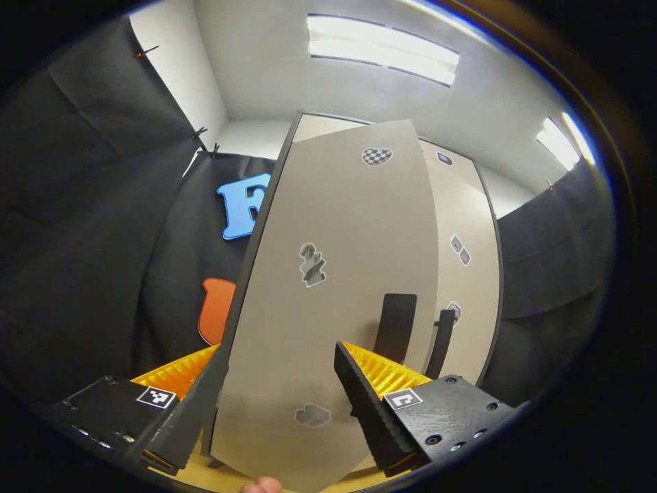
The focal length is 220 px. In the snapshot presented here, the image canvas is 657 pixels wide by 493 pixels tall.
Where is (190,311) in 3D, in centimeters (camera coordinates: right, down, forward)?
(-51.0, 28.2, 67.3)

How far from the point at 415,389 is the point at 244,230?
903 mm

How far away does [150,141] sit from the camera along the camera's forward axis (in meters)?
0.521

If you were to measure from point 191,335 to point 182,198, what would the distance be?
2.180 feet

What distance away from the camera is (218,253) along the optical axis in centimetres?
81.2

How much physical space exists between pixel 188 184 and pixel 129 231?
402 mm

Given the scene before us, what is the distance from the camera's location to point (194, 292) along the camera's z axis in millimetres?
706

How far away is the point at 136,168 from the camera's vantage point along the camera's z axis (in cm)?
50.2

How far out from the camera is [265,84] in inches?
50.49

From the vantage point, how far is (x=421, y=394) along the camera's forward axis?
0.068 m

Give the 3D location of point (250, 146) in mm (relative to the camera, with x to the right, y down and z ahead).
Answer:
(-613, -965, 1574)

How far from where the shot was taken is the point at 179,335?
0.616 metres

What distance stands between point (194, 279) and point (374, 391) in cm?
83.9

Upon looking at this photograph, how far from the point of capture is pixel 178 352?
590 mm

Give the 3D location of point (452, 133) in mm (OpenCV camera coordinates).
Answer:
(1298, -1251, 1652)

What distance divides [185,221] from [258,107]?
1552 millimetres

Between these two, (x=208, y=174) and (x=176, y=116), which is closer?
(x=176, y=116)

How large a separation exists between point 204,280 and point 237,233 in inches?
10.45

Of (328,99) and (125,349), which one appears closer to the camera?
(125,349)

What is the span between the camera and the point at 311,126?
18.04 inches

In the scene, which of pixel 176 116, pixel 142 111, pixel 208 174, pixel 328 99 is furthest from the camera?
pixel 328 99

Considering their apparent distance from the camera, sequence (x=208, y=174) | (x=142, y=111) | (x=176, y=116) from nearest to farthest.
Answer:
1. (x=142, y=111)
2. (x=176, y=116)
3. (x=208, y=174)

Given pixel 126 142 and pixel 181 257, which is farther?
pixel 181 257
